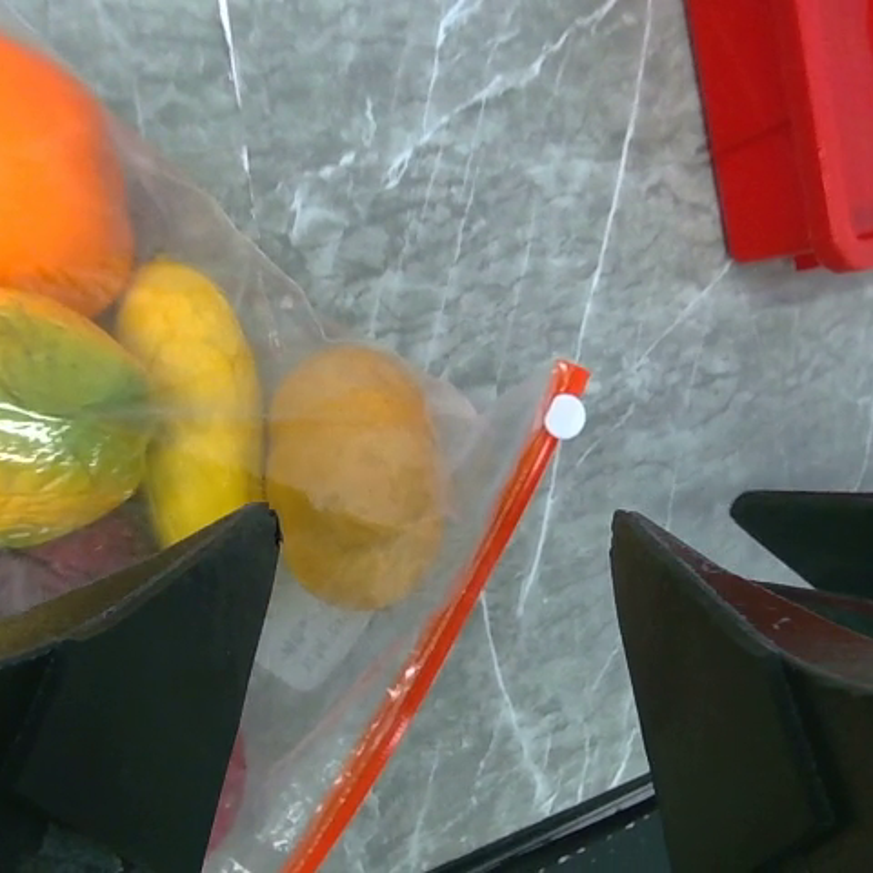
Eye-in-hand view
Pushing the green-orange mango from its right side in the image, would it travel toward the middle or the edge of the photo?
the edge

To touch the yellow fruit at (353,455), would the camera have to travel farther than the green-orange mango is from it?
yes

Which statement about distance from the camera is false: the yellow fruit at (353,455) is nearer or the green-orange mango is nearer?
the yellow fruit is nearer

If the gripper were lined up over the yellow fruit at (353,455) but meant to reach the green-orange mango, which way should it shift in the image, right or left?
left

Where should a text box go to avoid covering the orange fruit at (6,164), left or right?
right

If a text caption were centered exactly between the yellow fruit at (353,455) and the orange fruit at (6,164), on which side of the caption would the yellow fruit at (353,455) be: right or left?
right

